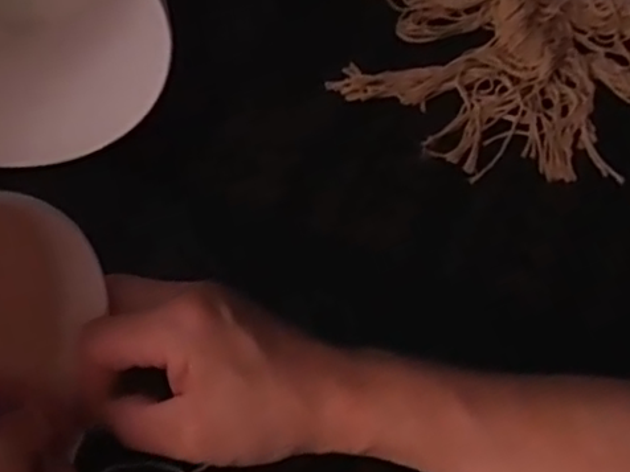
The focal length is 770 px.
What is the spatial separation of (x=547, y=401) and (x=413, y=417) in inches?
2.19

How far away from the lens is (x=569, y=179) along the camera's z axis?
469 millimetres

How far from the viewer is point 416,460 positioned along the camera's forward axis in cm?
32.8

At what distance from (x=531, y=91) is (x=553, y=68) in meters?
0.026

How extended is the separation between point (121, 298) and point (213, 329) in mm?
57

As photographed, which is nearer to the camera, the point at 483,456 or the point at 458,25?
the point at 483,456

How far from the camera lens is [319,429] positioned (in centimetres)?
31.9

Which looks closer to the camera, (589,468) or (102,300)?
(589,468)

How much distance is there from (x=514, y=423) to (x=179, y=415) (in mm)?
134

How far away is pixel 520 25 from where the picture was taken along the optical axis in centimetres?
54.3

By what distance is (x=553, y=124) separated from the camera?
1.629 feet

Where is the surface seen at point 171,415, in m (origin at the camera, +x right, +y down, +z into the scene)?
(-0.057, 0.072, 0.320)

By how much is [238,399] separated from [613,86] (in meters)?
0.357

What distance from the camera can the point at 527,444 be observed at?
1.010 feet

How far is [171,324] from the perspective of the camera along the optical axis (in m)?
0.317

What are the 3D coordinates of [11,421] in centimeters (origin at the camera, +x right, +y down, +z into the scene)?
(-11.3, 6.9, 30.3)

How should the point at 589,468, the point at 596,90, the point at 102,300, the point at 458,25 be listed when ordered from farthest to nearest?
the point at 458,25, the point at 596,90, the point at 102,300, the point at 589,468

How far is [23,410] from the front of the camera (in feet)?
1.027

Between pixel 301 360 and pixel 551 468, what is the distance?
109 millimetres

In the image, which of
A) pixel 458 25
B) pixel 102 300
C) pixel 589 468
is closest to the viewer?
pixel 589 468

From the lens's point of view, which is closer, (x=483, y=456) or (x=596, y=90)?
(x=483, y=456)

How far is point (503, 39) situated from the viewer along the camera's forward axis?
54.3cm

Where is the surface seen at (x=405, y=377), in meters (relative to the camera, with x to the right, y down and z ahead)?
(0.039, 0.060, 0.330)
